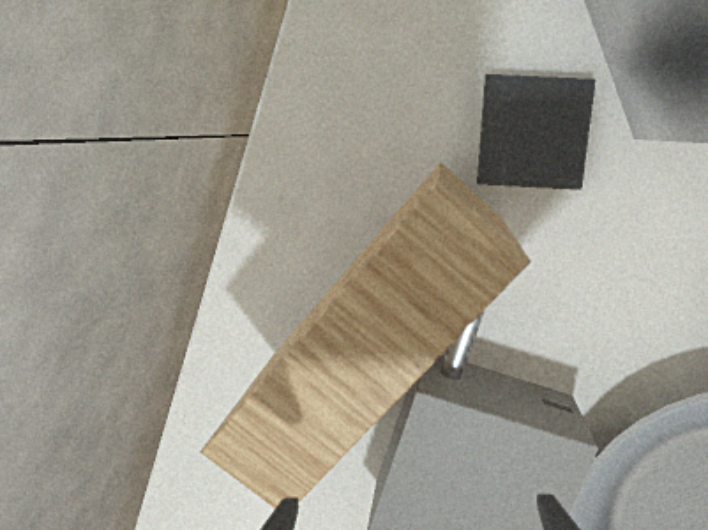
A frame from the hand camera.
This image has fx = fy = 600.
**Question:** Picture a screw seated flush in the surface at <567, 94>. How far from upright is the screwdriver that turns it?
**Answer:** 0 deg

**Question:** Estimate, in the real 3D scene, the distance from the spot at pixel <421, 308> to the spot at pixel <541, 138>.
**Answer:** 11.2 cm

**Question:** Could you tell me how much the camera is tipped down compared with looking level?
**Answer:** 75 deg

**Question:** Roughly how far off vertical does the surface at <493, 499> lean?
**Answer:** 90 deg

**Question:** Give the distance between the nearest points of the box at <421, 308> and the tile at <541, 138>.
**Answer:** 0.4 cm

